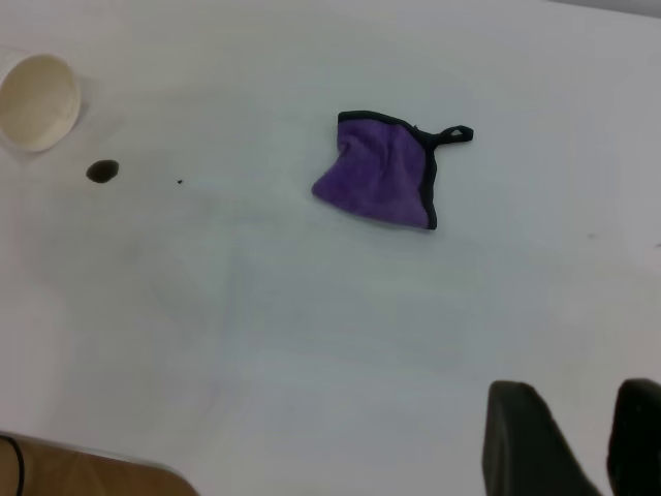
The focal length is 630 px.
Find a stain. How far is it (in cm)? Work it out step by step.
Pixel: (101, 171)
Edge pixels: (87, 172), (118, 172)
Apparent size = 118 - 87 = 31 px
Real size ≈ 2.8 cm
Depth = focal length × real size / apparent size = 630 × 2.8 / 31 = 56.9 cm
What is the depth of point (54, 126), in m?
0.600
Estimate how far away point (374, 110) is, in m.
0.620
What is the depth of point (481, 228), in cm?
55.0
